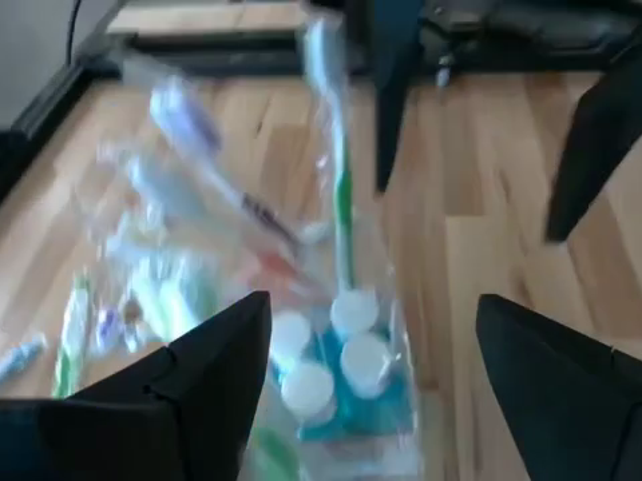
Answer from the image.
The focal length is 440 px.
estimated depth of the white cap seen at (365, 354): 189mm.
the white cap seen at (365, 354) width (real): 22mm.
